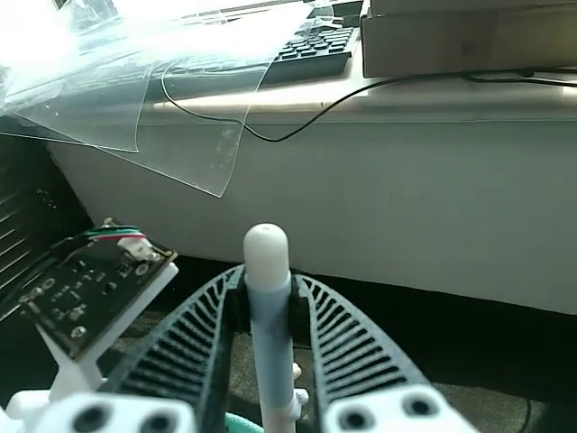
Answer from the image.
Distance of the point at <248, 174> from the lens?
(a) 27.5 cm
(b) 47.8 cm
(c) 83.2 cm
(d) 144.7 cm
b
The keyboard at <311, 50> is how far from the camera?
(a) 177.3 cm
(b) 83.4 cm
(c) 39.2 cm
c
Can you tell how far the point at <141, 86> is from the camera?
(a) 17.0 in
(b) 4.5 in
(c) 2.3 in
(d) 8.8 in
a
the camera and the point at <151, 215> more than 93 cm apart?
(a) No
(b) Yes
a
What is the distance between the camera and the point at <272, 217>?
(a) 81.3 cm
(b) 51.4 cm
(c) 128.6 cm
b
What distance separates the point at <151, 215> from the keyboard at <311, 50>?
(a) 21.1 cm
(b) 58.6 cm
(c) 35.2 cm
c
